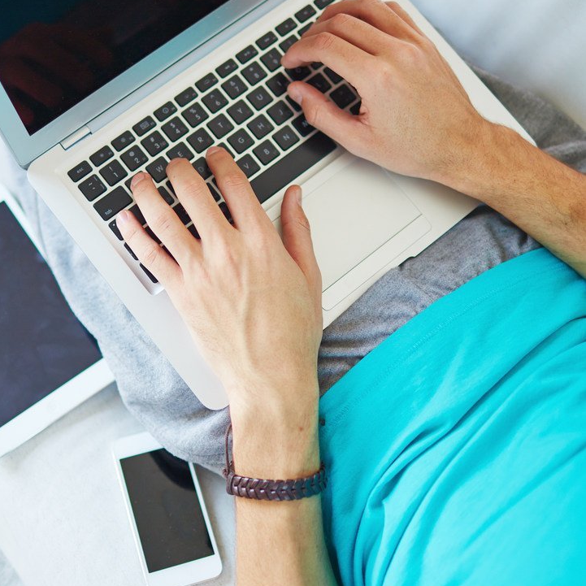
farther from lens, the purple bracelet seen at (270, 483) or the white smartphone seen at (167, 516) = white smartphone
the laptop keyboard depth (centimetres) = 77.1
line length the laptop keyboard seen at (225, 123) to the white smartphone seen at (167, 516) (centimetres) = 30.9
the spot at pixel (71, 397) distance to camera (centimetres) = 82.8
depth reading for the spot at pixel (531, 175) (centimetres) = 77.3
viewer distance to the spot at pixel (353, 349) (centimetres) = 75.3
range the spot at pixel (557, 290) to the purple bracelet seen at (270, 483) (centimetres) = 24.9
